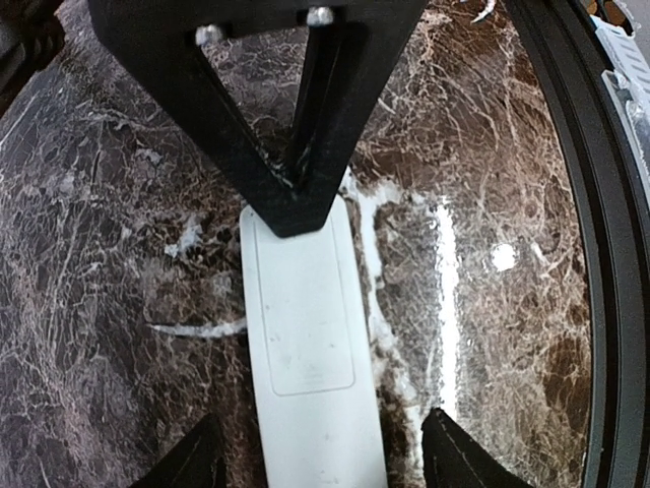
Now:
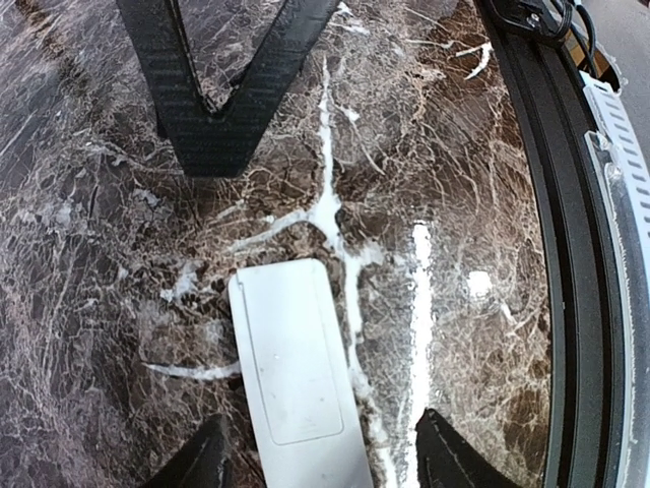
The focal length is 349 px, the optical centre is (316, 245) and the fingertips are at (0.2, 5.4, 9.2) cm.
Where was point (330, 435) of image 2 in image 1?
[339, 388]
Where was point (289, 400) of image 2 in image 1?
[295, 343]
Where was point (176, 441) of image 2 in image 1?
[184, 408]
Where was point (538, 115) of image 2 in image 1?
[551, 55]
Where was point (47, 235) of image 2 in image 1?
[51, 206]
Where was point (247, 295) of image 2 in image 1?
[258, 234]
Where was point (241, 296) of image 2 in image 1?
[252, 235]
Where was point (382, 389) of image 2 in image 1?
[407, 339]
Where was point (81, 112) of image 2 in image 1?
[83, 86]
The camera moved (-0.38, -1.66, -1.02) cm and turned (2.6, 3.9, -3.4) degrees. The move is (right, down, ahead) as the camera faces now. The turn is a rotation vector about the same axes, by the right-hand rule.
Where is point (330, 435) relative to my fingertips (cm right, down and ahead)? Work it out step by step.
Same point in image 1: (339, 388)
Lens distortion: too large to triangulate
Estimated depth ~ 10.3 cm
Right of the camera ~ 0.5 cm
Down from the camera ~ 6.2 cm
Offset = (right, down, depth) - fingertips = (0.5, 6.2, 10.3) - (0.2, 5.4, 9.2) = (0.3, 0.8, 1.1) cm
If I closed now, would that point be between the fingertips? maybe
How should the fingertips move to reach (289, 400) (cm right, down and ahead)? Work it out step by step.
Same point in image 1: (295, 343)
Lens distortion: too large to triangulate
Estimated depth ~ 10.7 cm
Right of the camera ~ -0.9 cm
Down from the camera ~ 5.1 cm
Offset = (right, down, depth) - fingertips = (-0.9, 5.1, 10.7) - (0.2, 5.4, 9.2) = (-1.1, -0.3, 1.5) cm
If I closed now, would that point be between the fingertips? maybe
